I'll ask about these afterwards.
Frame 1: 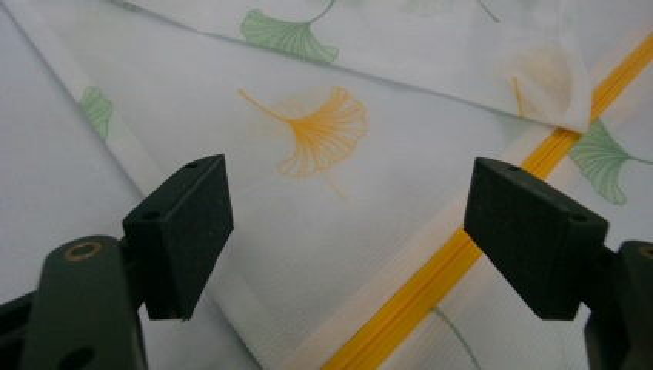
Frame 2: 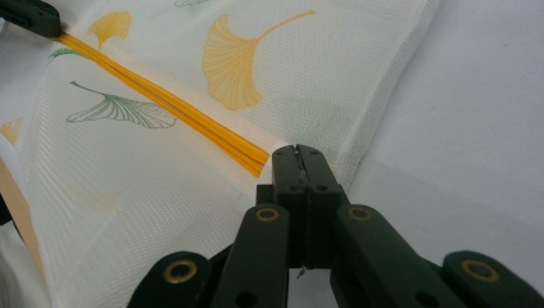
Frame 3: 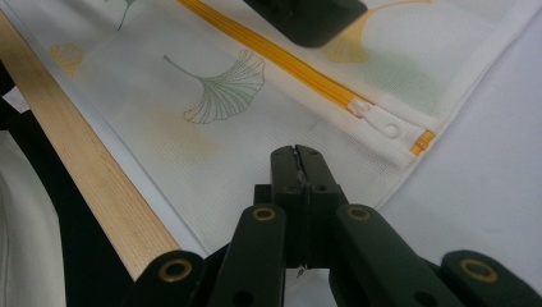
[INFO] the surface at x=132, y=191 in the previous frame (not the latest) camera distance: 5.3 inches
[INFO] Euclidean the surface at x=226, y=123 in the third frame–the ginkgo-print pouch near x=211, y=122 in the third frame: 0.4 inches
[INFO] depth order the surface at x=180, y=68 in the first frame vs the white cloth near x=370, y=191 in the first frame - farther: the surface at x=180, y=68 in the first frame
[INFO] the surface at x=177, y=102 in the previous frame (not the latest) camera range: 5.8 inches
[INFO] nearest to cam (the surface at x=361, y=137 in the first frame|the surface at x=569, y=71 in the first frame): the surface at x=361, y=137 in the first frame
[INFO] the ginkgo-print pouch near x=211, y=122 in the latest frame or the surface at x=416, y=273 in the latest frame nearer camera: the surface at x=416, y=273 in the latest frame
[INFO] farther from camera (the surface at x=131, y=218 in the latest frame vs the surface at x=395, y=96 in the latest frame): the surface at x=131, y=218 in the latest frame
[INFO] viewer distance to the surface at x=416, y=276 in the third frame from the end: 4.8 inches
